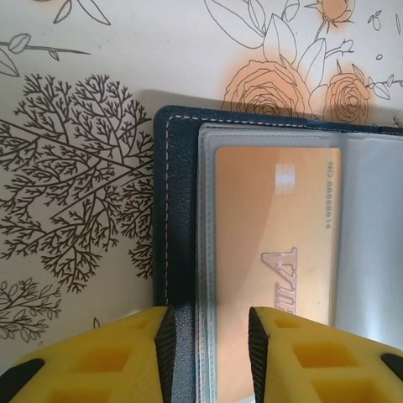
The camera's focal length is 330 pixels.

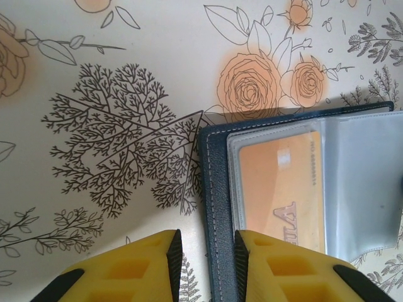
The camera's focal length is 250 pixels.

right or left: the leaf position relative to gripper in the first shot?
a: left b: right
b
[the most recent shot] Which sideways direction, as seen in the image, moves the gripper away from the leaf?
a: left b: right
b
